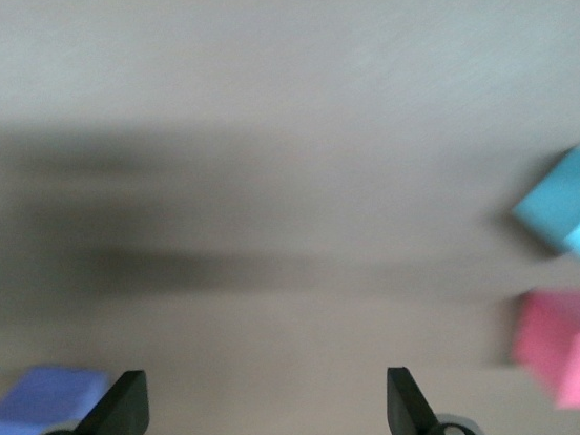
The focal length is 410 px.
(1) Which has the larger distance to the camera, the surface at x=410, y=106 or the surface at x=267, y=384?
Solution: the surface at x=267, y=384
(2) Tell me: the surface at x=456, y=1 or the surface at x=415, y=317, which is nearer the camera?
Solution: the surface at x=456, y=1
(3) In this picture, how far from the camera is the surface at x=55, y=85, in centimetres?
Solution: 27.4 cm
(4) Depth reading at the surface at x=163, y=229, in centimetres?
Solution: 29.9 cm
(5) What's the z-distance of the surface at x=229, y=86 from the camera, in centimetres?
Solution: 27.3 cm
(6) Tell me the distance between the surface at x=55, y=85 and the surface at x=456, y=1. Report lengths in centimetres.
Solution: 26.8 cm
